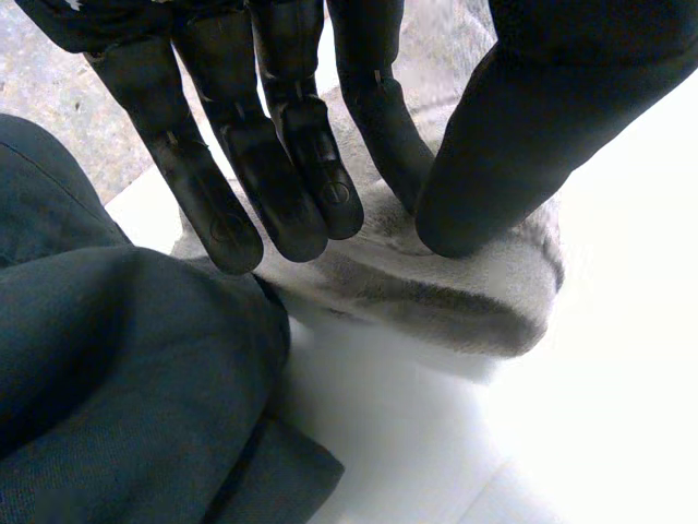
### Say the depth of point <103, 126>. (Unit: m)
0.501 meters

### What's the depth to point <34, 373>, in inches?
3.9 inches

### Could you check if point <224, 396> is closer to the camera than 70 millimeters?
no

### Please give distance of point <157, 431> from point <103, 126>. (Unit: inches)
19.9 inches

